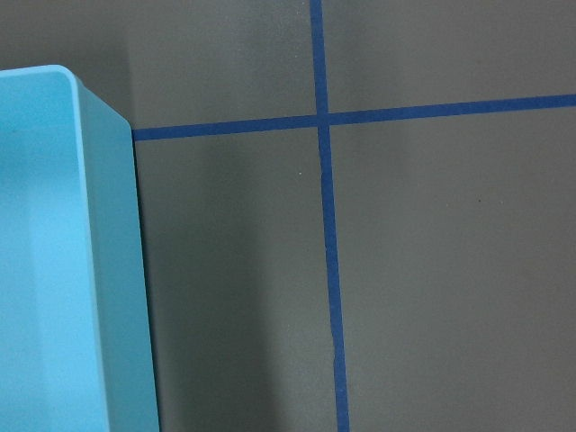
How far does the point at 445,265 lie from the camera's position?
35.6cm

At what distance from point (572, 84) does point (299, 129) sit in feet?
0.768

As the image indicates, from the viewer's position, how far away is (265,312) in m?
0.362

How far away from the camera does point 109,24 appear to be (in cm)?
36.5

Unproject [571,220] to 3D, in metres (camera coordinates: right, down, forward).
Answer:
(0.240, 0.005, 0.351)

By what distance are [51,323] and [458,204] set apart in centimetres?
37.1

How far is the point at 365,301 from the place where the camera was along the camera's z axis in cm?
35.9

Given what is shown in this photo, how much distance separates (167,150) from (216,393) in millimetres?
218

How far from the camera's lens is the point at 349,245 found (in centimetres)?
35.9

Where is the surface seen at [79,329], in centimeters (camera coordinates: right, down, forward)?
(-18.4, 10.2, 36.7)

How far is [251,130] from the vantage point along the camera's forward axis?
36.1cm

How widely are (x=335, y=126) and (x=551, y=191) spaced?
0.191 m

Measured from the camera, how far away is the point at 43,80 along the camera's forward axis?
0.270 metres

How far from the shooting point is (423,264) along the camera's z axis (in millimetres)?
356

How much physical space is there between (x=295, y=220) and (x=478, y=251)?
0.158m

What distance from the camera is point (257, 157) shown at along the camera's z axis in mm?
361

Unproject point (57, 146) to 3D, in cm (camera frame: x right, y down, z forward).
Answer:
(-20.4, -6.0, 36.6)

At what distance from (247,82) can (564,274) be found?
12.48 inches
